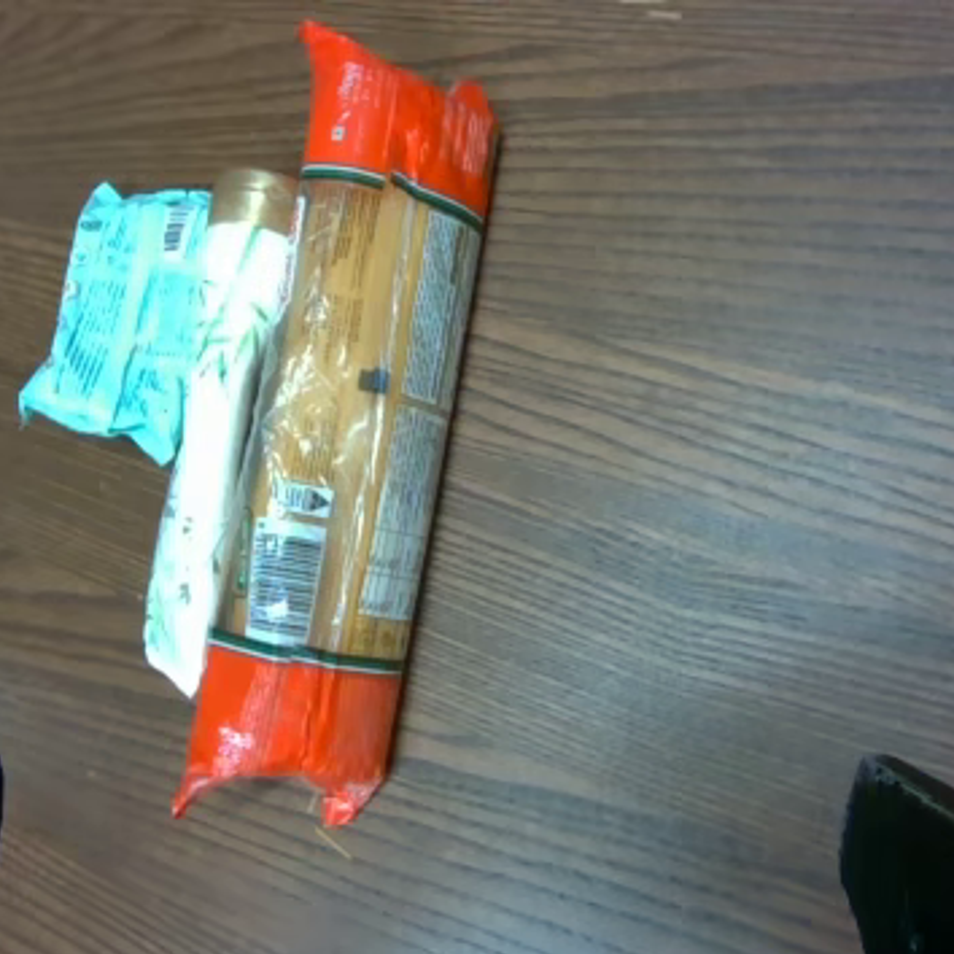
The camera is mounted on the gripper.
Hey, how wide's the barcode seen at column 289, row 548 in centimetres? 2.4 cm
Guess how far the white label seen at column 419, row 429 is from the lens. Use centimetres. 34.2 cm
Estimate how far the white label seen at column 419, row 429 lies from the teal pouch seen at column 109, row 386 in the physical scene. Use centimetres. 14.9 cm
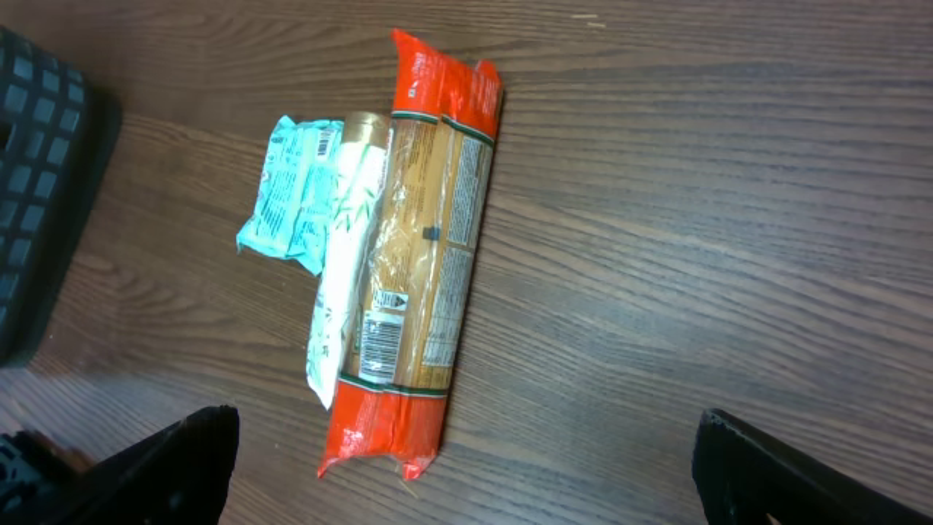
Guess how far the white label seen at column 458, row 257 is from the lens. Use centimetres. 33.0 cm
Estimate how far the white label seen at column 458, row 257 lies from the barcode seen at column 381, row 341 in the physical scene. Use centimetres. 7.8 cm
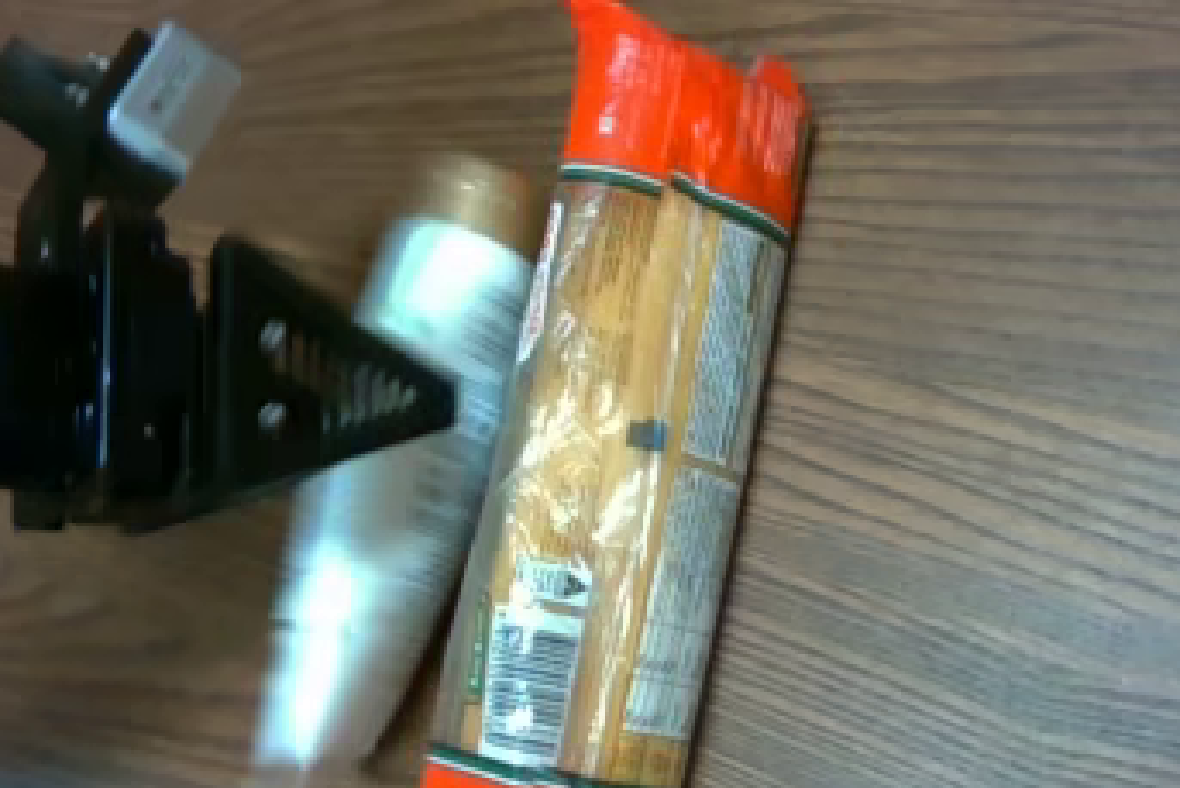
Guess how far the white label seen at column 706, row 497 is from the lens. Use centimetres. 34.5 cm
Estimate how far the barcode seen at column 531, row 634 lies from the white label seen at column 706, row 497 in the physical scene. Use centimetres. 6.9 cm
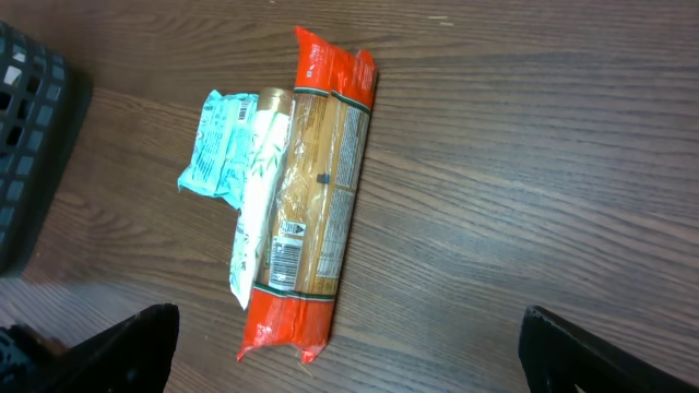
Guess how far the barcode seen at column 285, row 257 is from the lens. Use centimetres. 30.6 cm
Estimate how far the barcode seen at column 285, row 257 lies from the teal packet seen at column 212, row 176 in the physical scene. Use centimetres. 13.9 cm
